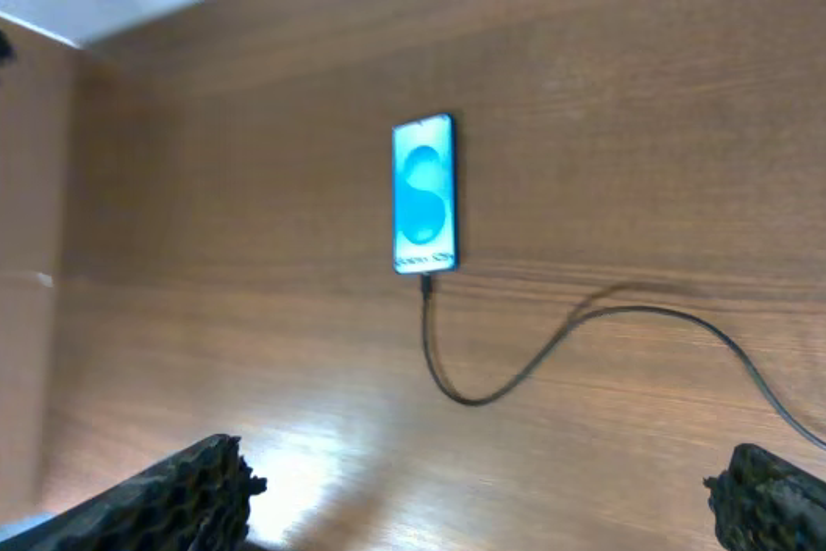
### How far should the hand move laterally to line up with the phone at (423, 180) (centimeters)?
Probably 6.8 centimeters to the left.

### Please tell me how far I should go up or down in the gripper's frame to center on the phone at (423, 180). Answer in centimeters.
Move 5.2 centimeters down.

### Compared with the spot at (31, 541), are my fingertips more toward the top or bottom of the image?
The fingertips are nearer the top of the image than the spot at (31, 541).

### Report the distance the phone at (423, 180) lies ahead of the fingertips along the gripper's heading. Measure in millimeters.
Approx. 441 millimeters.

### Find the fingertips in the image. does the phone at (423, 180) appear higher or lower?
In the image, the phone at (423, 180) appears higher than the fingertips.

